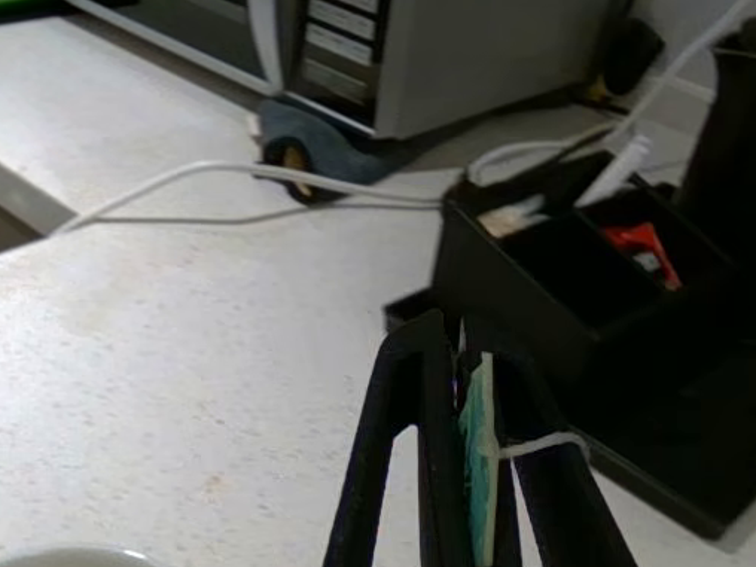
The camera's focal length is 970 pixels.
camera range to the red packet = 63 centimeters.
